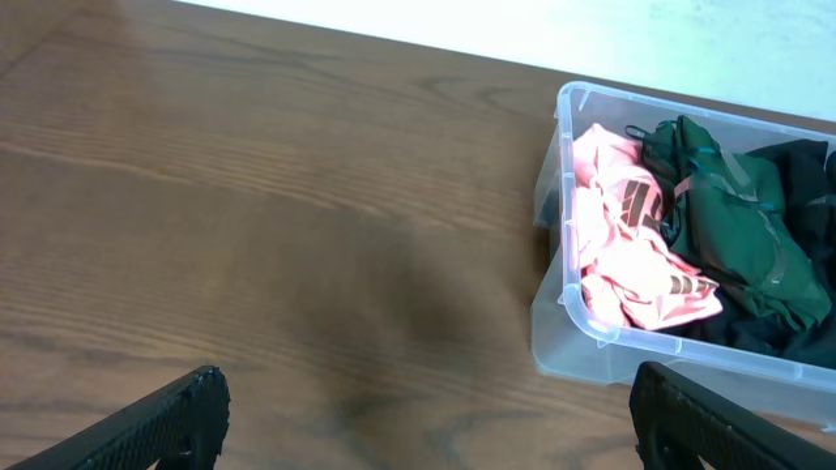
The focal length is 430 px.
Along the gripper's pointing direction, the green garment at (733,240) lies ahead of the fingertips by 21 cm.
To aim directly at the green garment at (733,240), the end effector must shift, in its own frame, down.
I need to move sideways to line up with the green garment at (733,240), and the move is 23 cm right.
